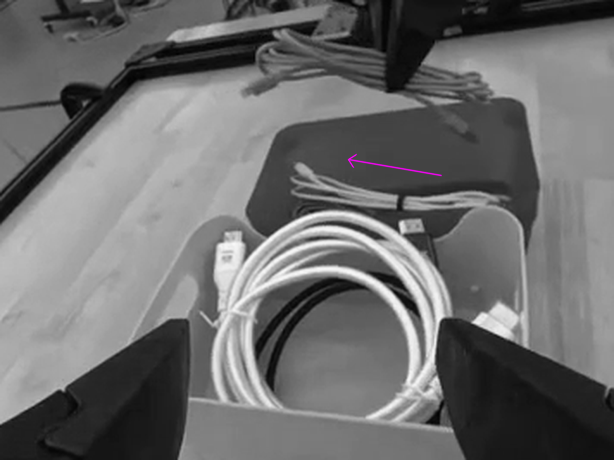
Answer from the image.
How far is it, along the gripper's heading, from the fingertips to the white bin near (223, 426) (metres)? 0.132 metres
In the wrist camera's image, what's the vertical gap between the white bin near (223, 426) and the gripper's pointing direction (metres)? down 0.126 metres
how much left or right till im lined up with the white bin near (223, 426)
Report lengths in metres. left 0.029 metres
